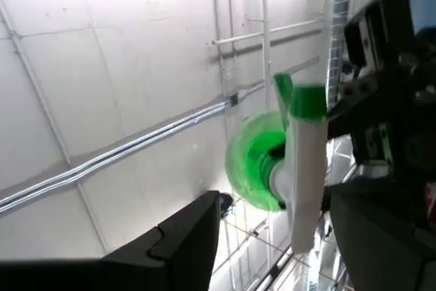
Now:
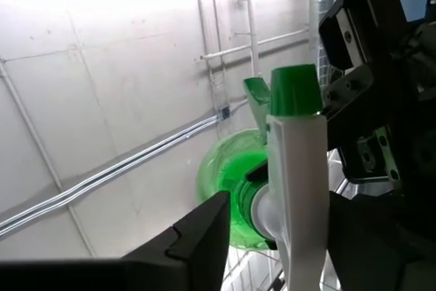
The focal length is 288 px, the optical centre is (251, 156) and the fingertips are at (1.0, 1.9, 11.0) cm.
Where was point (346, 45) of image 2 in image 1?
[364, 49]
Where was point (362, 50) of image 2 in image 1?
[376, 56]
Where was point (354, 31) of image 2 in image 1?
[371, 38]
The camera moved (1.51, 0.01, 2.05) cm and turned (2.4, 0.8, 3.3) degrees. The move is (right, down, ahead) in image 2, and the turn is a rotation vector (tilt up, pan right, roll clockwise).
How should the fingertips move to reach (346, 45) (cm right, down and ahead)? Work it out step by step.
Match in image 1: (364, 49)
Lens distortion: small, but there's too little parallax to triangulate reliably
Depth ≈ 16.0 cm
Right of the camera = (x − centre x) × depth / focal length = (346 − 251) × 16.0 / 288 = 5.3 cm
Down from the camera = (y − centre y) × depth / focal length = (45 − 156) × 16.0 / 288 = -6.2 cm
Offset = (right, down, depth) − fingertips = (5.3, -6.2, 16.0) − (1.0, 1.9, 11.0) = (4.3, -8.1, 5.0) cm
Would the fingertips close on that exact spot? no
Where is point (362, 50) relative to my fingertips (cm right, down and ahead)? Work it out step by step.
Match in image 1: (376, 56)
Lens distortion: small
Corrected for the turn = (376, 56) rotated by (-2.4, -0.8, -3.3) degrees = (364, 63)
Disparity in y = 63 − 50 = 13 px
Pixels from centre = 63 − 156 = -93 px
Depth = (focal length × move down − pixels from centre × move ahead) / disparity = (288 × 0.01 − (-93) × 2.05) / 13 = (2.88 − (-190.65)) / 13 = 193.53 / 13 = 14.9 cm
Right of the camera = (x − centre x) × depth / focal length = (362 − 251) × 14.9 / 288 = 5.7 cm
Down from the camera = (y − centre y) × depth / focal length = (50 − 156) × 14.9 / 288 = -5.5 cm
Offset = (right, down, depth) − fingertips = (5.7, -5.5, 14.9) − (1.0, 1.9, 11.0) = (4.7, -7.4, 3.9) cm
Would the fingertips close on that exact spot? no
